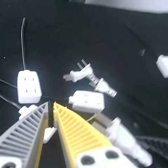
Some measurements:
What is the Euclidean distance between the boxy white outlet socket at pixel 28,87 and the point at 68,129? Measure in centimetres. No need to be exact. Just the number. 14
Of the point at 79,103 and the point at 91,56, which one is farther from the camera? point at 91,56
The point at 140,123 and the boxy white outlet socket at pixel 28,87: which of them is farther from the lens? point at 140,123
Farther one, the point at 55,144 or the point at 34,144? point at 55,144
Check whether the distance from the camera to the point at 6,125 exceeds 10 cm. Yes
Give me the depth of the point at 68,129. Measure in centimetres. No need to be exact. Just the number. 10
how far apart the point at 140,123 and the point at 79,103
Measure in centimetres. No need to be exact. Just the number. 12
